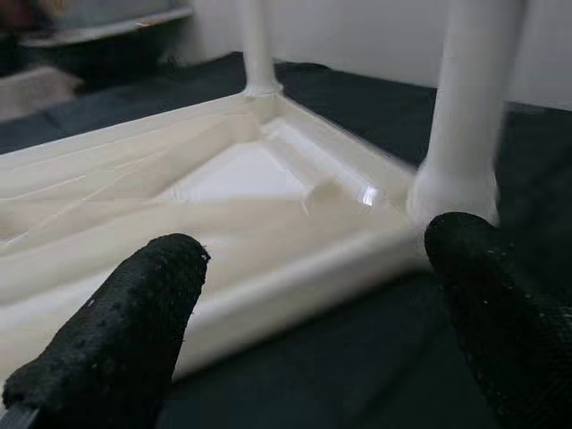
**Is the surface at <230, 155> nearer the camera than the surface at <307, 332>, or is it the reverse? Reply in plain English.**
Pretty sure it's the surface at <307, 332>.

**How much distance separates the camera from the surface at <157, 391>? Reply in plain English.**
Close to 7.0 centimetres.

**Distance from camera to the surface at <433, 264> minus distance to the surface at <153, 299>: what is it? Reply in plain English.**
About 2.6 centimetres.

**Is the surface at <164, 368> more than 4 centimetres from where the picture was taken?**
yes

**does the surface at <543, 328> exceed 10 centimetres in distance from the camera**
no

